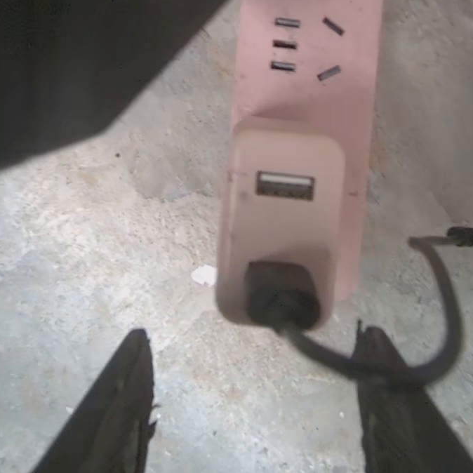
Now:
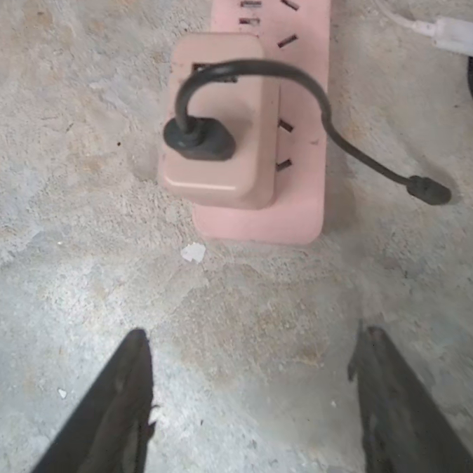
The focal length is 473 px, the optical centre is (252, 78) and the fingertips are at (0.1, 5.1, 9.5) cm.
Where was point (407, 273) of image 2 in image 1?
[420, 298]
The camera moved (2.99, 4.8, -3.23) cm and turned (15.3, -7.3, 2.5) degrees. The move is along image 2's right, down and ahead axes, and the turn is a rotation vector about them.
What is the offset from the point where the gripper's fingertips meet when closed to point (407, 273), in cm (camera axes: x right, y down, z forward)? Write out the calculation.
In image 1: (420, 298)
Lens distortion: small
Without the rotation = (420, 298) rotated by (-15.3, 7.3, -2.5) degrees = (548, 489)
Disparity in y = 489 - 273 = 216 px
Pixels from centre = 489 - 78 = 411 px
Depth = (focal length * move down - pixels from centre * move ahead) / disparity = (473 * 4.8 - 411 * (-3.23)) / 216 = (2270.4 - (-1327.53)) / 216 = 3597.93 / 216 = 16.7 cm
Right of the camera ~ 5.5 cm
Down from the camera ~ 6.4 cm
Offset = (right, down, depth) - fingertips = (5.5, 6.4, 16.7) - (0.1, 5.1, 9.5) = (5.4, 1.3, 7.2) cm
Would closing now pinch that exact spot? no
